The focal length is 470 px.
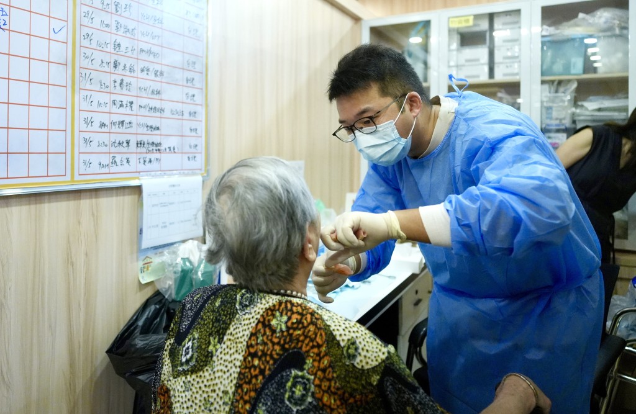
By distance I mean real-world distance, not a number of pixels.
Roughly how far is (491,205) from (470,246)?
0.31 feet

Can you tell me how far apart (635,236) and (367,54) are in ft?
7.44

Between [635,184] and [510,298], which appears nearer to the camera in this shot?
[510,298]

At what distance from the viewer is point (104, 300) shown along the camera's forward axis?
1473 millimetres

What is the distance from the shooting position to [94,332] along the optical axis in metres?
1.46

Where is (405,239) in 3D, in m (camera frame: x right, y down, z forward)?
(0.19, 0.07, 1.03)

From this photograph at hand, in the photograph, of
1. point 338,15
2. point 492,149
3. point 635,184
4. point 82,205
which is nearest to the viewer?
point 492,149

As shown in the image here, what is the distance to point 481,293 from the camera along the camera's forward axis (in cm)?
130

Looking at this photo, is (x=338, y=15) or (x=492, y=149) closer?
(x=492, y=149)

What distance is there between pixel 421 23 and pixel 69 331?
107 inches

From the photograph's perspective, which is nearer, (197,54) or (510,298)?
(510,298)

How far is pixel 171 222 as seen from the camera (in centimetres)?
165

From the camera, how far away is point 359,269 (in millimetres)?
1421

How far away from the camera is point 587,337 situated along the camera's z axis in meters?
1.25

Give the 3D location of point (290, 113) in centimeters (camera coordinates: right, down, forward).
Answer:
(-14, -49, 243)

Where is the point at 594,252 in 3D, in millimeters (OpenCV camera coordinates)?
(749, 123, 1261)

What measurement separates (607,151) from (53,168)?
8.12ft

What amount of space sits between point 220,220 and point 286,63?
166 centimetres

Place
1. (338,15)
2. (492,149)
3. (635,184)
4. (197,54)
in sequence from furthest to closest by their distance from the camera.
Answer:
(338,15)
(635,184)
(197,54)
(492,149)

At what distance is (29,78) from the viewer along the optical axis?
1.19 meters

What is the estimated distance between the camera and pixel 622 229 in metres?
2.72

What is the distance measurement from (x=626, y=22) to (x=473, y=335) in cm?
232

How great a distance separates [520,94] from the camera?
2840mm
